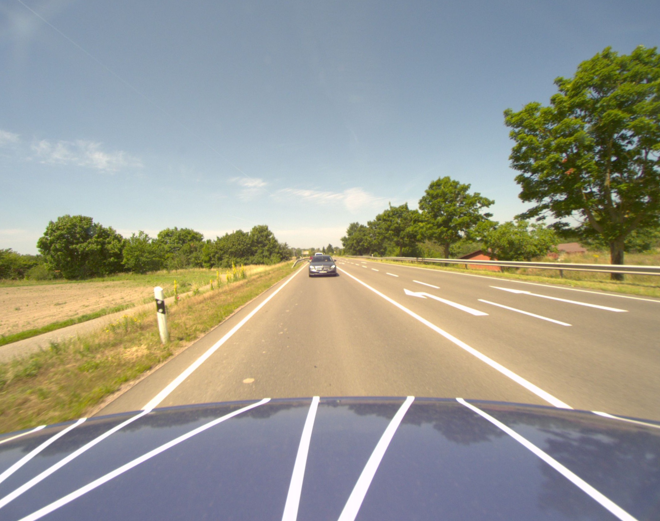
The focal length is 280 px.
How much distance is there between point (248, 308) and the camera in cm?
882

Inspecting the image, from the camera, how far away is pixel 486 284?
1297 cm

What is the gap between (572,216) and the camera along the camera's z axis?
555 inches

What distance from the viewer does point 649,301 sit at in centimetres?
836

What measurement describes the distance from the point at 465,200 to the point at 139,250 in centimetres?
5312

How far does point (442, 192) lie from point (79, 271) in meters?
58.6

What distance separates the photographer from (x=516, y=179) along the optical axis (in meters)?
15.7

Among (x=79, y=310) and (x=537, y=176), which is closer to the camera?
(x=537, y=176)

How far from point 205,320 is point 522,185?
1681 cm

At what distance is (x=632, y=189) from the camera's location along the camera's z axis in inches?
462

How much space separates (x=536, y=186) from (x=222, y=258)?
1951 inches

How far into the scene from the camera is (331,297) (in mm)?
10371

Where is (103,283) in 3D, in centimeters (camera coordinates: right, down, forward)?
(-3133, 320, 3697)

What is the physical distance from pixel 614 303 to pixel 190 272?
51.7 m

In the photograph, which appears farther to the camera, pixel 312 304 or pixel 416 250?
pixel 416 250

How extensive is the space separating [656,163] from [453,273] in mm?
10050

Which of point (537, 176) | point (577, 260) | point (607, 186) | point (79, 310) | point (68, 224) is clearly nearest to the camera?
point (607, 186)

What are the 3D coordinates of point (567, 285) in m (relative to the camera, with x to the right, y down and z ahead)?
(9.30, 0.98, 11.51)

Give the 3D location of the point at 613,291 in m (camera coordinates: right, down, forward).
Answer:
(9.56, 1.04, 9.96)

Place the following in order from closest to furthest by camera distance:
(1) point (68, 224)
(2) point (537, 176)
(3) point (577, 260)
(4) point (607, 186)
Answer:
(4) point (607, 186)
(2) point (537, 176)
(3) point (577, 260)
(1) point (68, 224)

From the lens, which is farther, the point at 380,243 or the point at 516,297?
the point at 380,243

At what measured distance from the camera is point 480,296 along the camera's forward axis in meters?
9.71

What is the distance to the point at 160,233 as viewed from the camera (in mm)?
65270
